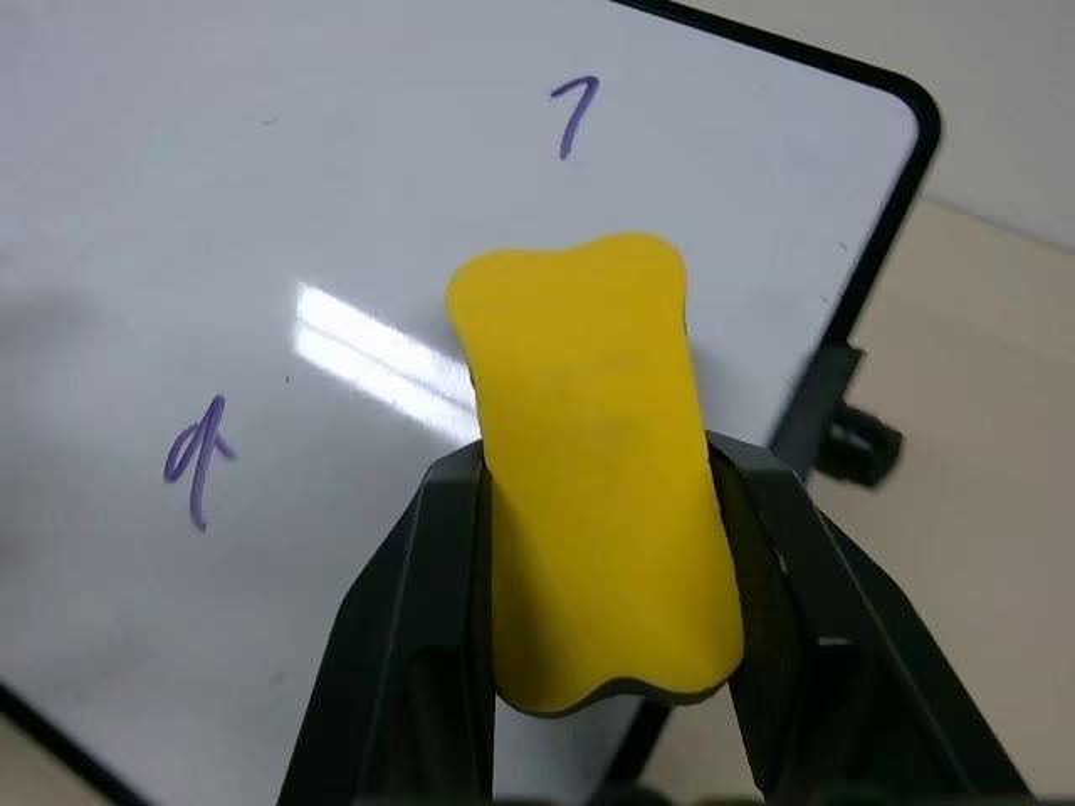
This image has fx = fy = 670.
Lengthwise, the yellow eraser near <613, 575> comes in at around 0.065 m.
